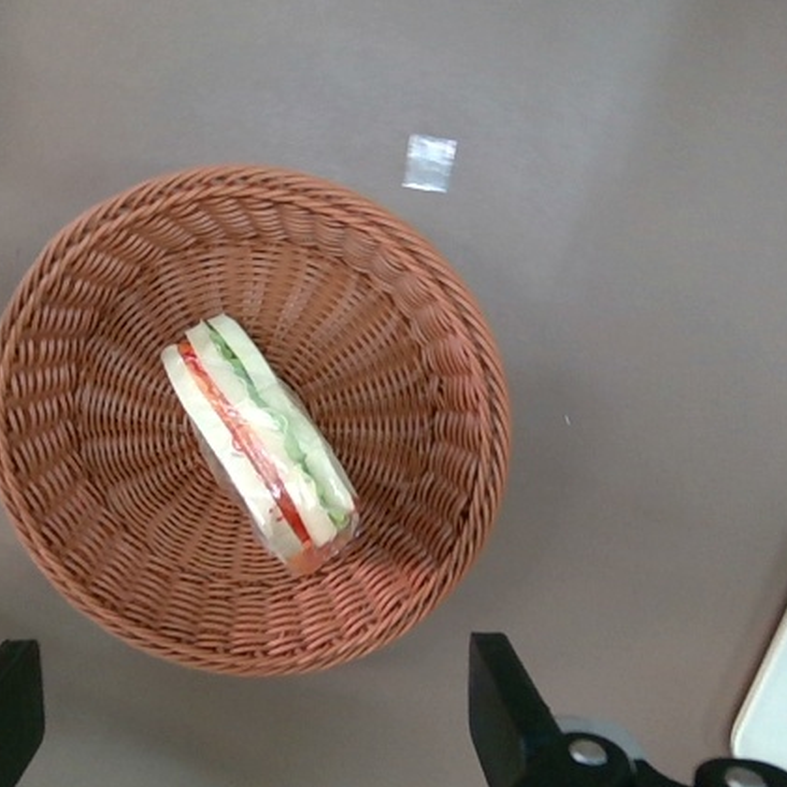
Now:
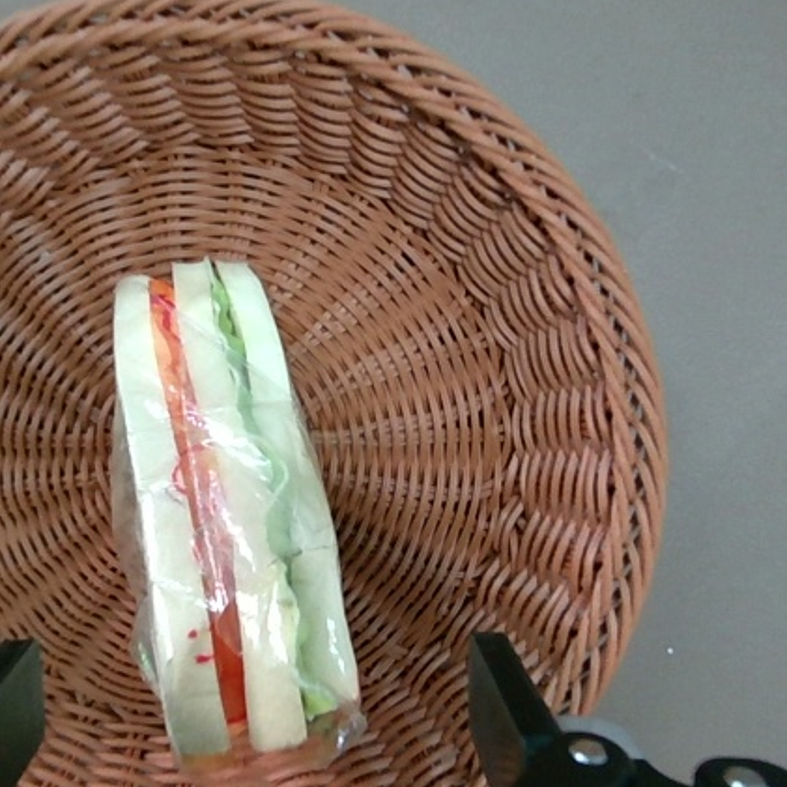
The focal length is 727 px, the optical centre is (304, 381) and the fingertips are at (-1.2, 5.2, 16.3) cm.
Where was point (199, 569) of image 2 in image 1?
[262, 482]
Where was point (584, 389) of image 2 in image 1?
[464, 378]
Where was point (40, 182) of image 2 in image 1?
[132, 269]
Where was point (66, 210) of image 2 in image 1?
[148, 283]
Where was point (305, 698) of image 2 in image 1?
[331, 517]
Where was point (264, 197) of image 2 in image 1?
[268, 263]
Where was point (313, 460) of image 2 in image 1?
[299, 408]
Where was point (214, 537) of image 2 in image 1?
[264, 465]
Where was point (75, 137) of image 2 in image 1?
[152, 243]
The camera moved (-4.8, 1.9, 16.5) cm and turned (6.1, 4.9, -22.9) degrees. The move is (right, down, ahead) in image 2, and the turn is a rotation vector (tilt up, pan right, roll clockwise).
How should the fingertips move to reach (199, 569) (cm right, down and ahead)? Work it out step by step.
Same point in image 1: (262, 482)
Lens distortion: small
Without the rotation = (262, 482) rotated by (-6.1, -4.9, 22.9) degrees = (147, 524)
Parallax in x = 147 - 199 = -52 px
Pixels from centre = 147 - 304 = -157 px
Depth = (focal length * move right - pixels from centre * move ahead) / parallax = (727 * (-4.8) - (-157) * 16.5) / (-52) = (-3489.6 - (-2590.5)) / (-52) = -899.1 / (-52) = 17.3 cm
Right of the camera = (x - centre x) * depth / focal length = (199 - 304) * 17.3 / 727 = -2.5 cm
Down from the camera = (y - centre y) * depth / focal length = (569 - 381) * 17.3 / 727 = 4.5 cm
From the fingertips = (right, down, depth) - fingertips = (-2.5, 4.5, 17.3) - (-1.2, 5.2, 16.3) = (-1.3, -0.7, 1.0) cm
Between the fingers? maybe
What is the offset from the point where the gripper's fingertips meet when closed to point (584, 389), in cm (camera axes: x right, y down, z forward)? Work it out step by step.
Same point in image 1: (464, 378)
Lens distortion: small
Without the rotation = (464, 378) rotated by (-6.1, -4.9, 22.9) degrees = (376, 503)
Parallax in x = 376 - 584 = -208 px
Pixels from centre = 376 - 304 = 72 px
Depth = (focal length * move right - pixels from centre * move ahead) / parallax = (727 * (-4.8) - 72 * 16.5) / (-208) = (-3489.6 - 1188) / (-208) = -4677.6 / (-208) = 22.5 cm
Right of the camera = (x - centre x) * depth / focal length = (584 - 304) * 22.5 / 727 = 8.7 cm
Down from the camera = (y - centre y) * depth / focal length = (389 - 381) * 22.5 / 727 = 0.2 cm
From the fingertips = (right, down, depth) - fingertips = (8.7, 0.2, 22.5) - (-1.2, 5.2, 16.3) = (9.9, -5.0, 6.2) cm
Between the fingers? no
